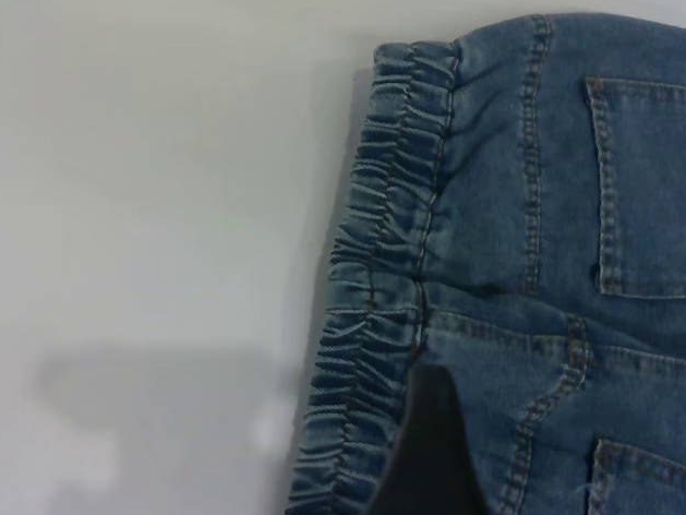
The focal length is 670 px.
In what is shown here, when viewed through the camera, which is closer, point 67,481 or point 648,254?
point 67,481

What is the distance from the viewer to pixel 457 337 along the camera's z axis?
28.0cm

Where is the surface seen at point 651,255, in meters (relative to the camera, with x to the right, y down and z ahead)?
(0.158, -0.001, 0.344)

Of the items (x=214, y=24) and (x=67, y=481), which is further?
(x=214, y=24)

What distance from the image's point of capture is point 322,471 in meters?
0.269

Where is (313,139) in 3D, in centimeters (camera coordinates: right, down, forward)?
(-1.4, -5.6, 31.8)

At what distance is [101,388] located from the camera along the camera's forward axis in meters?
0.269

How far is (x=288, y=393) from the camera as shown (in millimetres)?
288

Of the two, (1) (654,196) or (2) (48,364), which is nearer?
(2) (48,364)

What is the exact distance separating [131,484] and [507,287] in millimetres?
181

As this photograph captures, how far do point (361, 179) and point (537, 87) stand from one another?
110 mm

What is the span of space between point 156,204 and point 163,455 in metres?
0.105

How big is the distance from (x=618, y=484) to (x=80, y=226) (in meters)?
0.267

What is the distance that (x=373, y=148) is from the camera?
0.987 ft

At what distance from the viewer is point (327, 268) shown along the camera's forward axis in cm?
30.3

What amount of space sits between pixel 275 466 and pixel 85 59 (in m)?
0.195

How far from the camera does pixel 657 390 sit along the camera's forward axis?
0.299 m

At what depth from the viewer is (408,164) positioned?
0.304 meters

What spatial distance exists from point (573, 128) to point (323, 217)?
140 millimetres

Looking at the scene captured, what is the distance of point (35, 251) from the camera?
27.5 cm

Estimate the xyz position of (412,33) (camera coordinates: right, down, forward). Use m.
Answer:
(0.036, -0.115, 0.345)
